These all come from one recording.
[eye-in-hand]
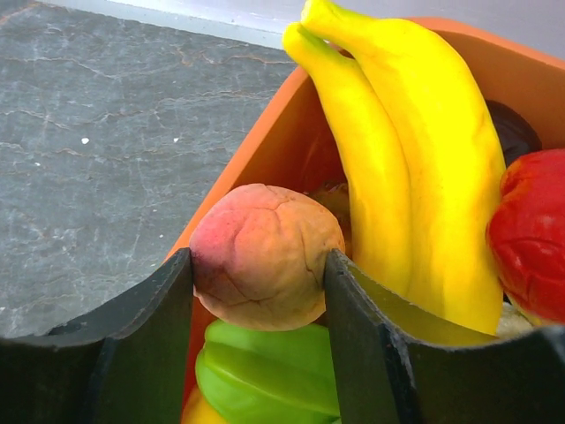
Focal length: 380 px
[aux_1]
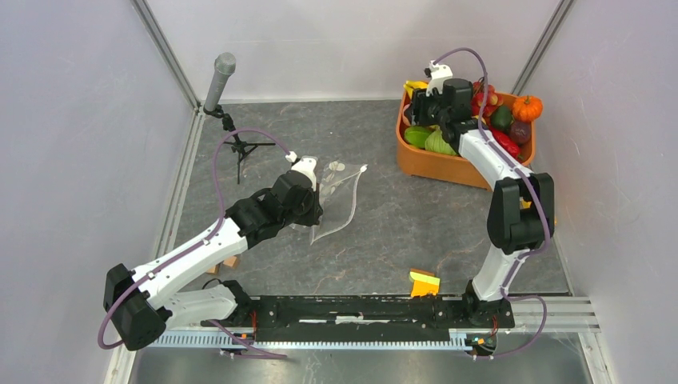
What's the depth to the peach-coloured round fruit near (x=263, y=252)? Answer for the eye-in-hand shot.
13.2 cm
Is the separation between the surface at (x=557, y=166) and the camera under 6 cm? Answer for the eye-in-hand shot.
no
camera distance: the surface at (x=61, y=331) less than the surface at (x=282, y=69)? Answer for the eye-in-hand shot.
yes
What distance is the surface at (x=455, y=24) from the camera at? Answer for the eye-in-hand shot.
18.7 cm
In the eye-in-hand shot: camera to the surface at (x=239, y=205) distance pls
14.3 cm
